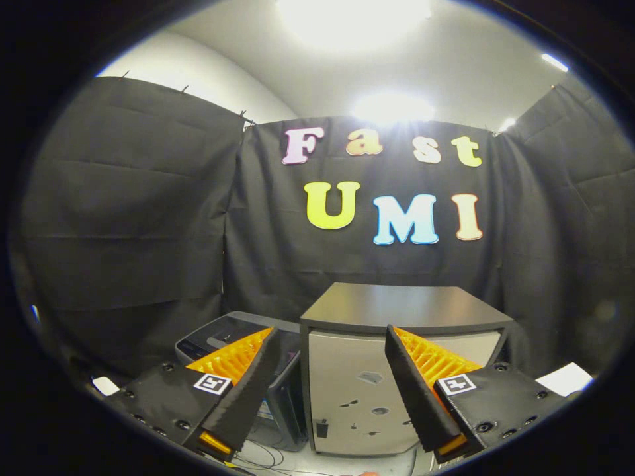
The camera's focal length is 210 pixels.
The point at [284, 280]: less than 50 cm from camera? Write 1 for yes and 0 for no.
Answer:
0
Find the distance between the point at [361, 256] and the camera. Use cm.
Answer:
about 105.1 cm
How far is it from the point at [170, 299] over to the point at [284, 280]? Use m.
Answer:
about 0.617 m
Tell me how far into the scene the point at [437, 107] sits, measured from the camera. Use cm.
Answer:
about 150.2 cm
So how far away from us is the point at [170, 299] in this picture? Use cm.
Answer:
about 79.2 cm
